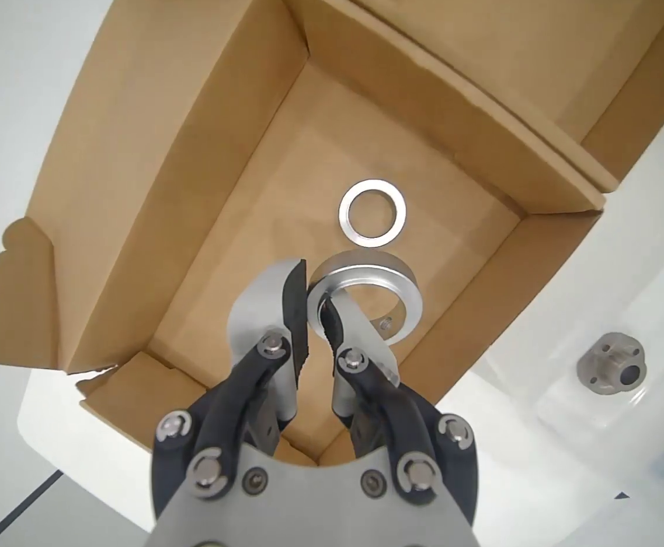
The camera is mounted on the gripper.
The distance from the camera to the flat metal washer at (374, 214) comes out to 22.3 cm.
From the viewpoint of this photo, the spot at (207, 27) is 16.5 cm away.
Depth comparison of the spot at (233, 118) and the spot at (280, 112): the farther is the spot at (280, 112).
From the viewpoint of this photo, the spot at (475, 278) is 22.7 cm away.
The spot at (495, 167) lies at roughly 19.0 cm from the camera.
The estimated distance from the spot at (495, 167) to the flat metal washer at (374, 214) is 8.5 cm.
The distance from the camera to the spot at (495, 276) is 20.9 cm.
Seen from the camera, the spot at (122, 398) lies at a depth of 20.9 cm.
